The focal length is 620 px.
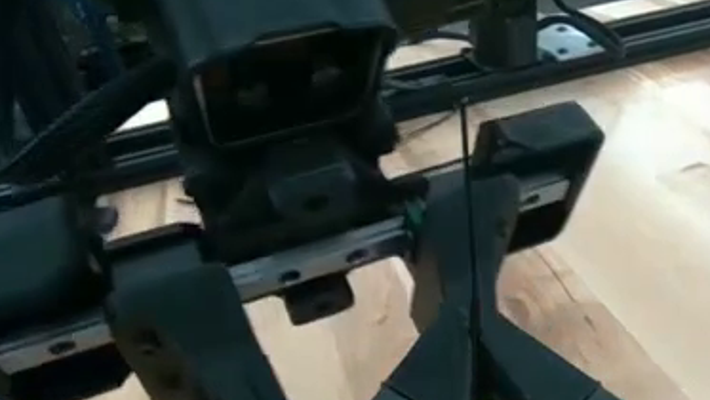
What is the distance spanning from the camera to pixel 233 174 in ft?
0.56

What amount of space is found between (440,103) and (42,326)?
16.04 inches

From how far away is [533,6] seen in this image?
20.03 inches

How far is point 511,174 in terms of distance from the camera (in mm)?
187

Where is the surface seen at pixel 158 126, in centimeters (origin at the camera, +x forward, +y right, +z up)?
(53.5, -16.3, 6.1)

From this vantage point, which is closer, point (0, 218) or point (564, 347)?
point (0, 218)

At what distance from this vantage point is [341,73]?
149 millimetres

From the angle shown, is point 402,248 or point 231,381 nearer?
point 231,381

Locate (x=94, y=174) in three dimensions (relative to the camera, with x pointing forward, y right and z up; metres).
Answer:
(0.477, -0.192, 0.019)

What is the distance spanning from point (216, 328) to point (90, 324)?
1.36 inches

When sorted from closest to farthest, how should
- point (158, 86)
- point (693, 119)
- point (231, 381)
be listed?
point (231, 381), point (158, 86), point (693, 119)

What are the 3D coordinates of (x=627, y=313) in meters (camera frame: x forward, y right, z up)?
(0.289, 0.134, -0.055)

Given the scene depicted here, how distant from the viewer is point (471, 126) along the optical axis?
49.0 cm

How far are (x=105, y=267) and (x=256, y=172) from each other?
4.5 centimetres

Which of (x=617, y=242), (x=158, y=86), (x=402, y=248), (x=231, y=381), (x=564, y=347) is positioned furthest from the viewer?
(x=617, y=242)

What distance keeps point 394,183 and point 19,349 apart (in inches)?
4.16

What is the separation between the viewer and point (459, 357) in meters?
0.08

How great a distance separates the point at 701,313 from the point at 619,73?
1.011ft

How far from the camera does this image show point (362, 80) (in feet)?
0.51

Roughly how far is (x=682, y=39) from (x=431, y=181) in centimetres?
47.6

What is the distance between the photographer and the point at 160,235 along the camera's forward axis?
0.17m

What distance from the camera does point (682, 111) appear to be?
0.45m

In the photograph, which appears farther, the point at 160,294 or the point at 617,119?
the point at 617,119
